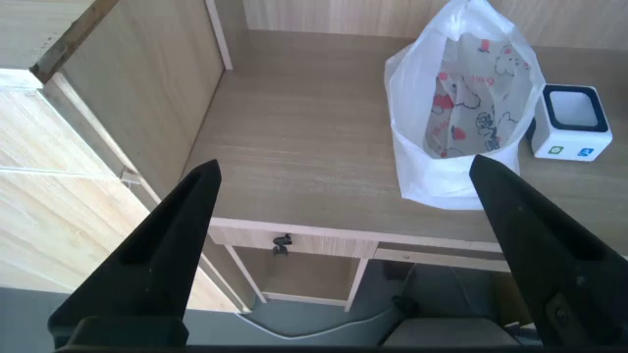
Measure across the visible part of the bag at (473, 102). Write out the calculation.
True size ≈ 20.8 cm
Endpoints: (390, 114), (540, 94)
Size in the image = √((540 - 390)² + (114 - 94)²) = 151 px
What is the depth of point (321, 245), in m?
0.55
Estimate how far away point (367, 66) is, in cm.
65.9
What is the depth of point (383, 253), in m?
0.56
